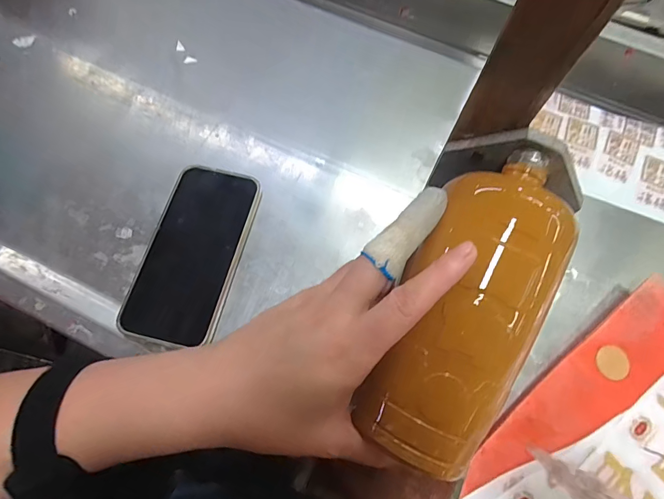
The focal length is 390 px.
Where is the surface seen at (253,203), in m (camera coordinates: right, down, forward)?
(-0.069, -0.041, 0.347)

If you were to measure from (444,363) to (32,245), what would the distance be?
0.355m

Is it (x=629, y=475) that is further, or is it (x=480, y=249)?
(x=629, y=475)

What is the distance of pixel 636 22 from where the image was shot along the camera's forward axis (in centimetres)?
40.8

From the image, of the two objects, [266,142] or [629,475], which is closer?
[629,475]

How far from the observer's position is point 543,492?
274mm

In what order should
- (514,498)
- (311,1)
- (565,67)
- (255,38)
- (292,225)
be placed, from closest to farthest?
(565,67) → (514,498) → (292,225) → (255,38) → (311,1)

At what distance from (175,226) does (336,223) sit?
0.139 metres

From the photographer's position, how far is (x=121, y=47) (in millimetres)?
425

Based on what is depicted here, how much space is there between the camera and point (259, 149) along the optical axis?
1.255 feet

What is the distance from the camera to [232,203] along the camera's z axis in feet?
1.131

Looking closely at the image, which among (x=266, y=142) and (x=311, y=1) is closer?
(x=266, y=142)

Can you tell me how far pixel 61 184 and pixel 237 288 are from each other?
0.640 ft

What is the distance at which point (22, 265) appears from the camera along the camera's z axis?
33.6 cm

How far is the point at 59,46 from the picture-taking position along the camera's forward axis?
1.396 ft

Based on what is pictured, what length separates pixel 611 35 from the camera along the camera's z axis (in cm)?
40.1

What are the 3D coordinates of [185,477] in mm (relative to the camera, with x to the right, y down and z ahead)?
(-127, 197, 342)

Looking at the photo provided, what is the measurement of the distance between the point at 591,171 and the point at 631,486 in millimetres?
266

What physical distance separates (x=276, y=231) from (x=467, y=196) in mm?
177

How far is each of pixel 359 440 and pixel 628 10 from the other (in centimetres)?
49.8

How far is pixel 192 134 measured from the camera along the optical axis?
0.387 m

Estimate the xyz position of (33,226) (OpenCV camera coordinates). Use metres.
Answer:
(-0.266, -0.020, 0.352)

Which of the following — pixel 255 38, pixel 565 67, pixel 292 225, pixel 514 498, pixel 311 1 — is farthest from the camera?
pixel 311 1
